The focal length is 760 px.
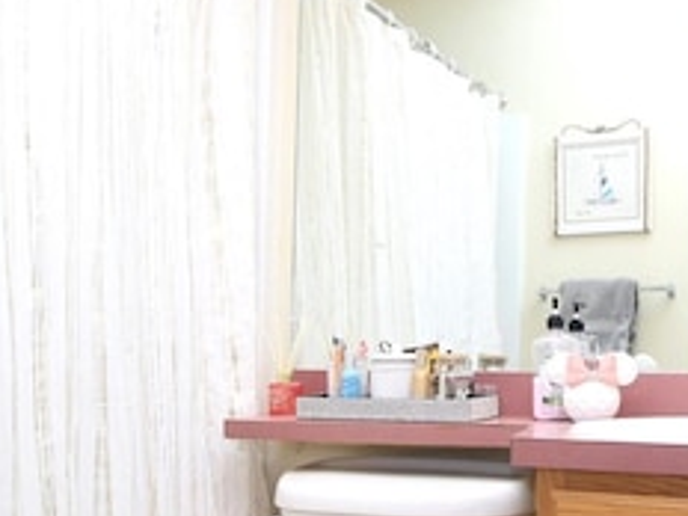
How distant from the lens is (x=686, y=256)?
1.36 meters

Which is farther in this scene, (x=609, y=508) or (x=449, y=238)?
(x=449, y=238)

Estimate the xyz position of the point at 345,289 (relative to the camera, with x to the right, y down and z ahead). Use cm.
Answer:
(2, 8, 176)

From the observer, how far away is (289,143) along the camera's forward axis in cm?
178

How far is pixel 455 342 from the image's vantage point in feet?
5.37

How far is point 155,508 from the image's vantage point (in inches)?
56.4

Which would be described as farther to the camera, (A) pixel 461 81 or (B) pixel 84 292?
(A) pixel 461 81

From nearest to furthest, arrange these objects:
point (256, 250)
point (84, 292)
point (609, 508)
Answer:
point (609, 508)
point (84, 292)
point (256, 250)

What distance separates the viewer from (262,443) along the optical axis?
1636mm

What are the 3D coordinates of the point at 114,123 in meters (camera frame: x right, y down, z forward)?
(-0.36, -0.22, 1.45)

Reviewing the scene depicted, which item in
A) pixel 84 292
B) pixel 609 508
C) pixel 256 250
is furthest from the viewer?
pixel 256 250

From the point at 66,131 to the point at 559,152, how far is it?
2.88 ft

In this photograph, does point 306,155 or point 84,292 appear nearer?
point 84,292

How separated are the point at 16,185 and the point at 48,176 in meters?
0.05

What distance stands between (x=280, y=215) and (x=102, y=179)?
43 centimetres

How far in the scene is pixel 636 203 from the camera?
4.72ft

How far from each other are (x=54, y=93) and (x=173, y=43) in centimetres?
28

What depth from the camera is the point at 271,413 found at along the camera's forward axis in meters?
1.60

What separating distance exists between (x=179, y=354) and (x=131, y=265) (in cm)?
18

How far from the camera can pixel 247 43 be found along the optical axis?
1.69 metres

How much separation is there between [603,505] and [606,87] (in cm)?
95

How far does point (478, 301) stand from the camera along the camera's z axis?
161cm

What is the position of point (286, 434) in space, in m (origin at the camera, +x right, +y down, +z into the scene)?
(-0.09, 0.33, 1.42)
